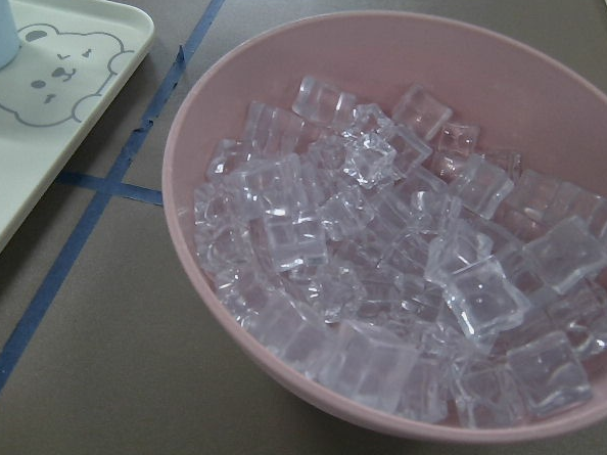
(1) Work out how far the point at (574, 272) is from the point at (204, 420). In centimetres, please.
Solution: My estimate is 17.6 cm.
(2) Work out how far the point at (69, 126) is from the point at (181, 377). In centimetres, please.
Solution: My estimate is 18.5 cm.
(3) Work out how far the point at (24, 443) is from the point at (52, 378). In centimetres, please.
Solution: My estimate is 2.9 cm.
